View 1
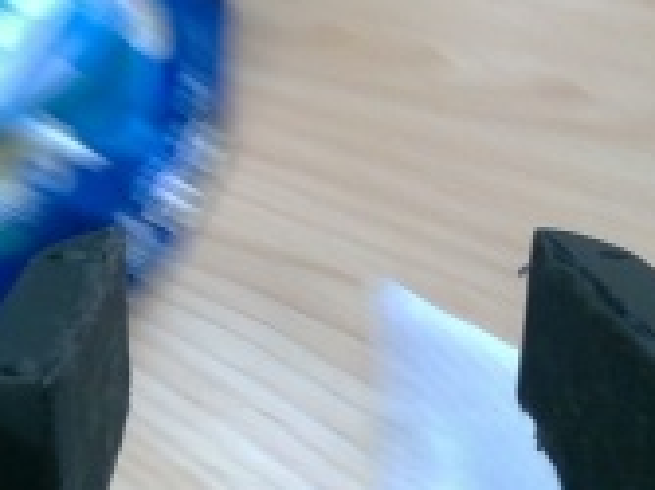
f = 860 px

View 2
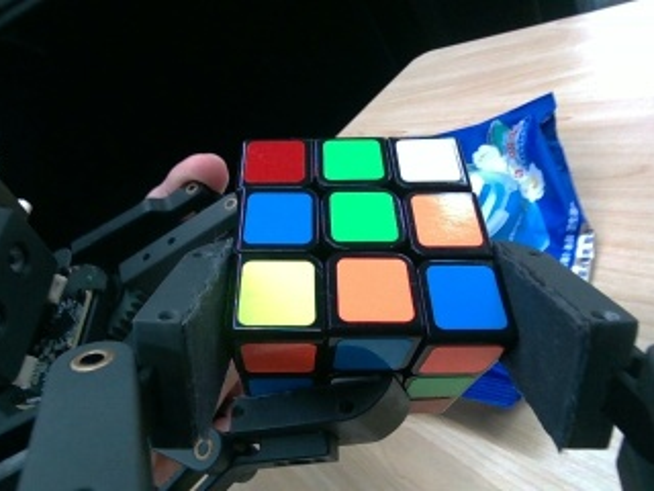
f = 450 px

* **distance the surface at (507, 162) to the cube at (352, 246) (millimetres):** 240
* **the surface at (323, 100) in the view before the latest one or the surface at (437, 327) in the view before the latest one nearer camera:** surface at (437, 327) in the view before the latest one
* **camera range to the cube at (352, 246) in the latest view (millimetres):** 93
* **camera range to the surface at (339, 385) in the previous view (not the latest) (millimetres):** 221
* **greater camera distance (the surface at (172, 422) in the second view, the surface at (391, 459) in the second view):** surface at (391, 459) in the second view
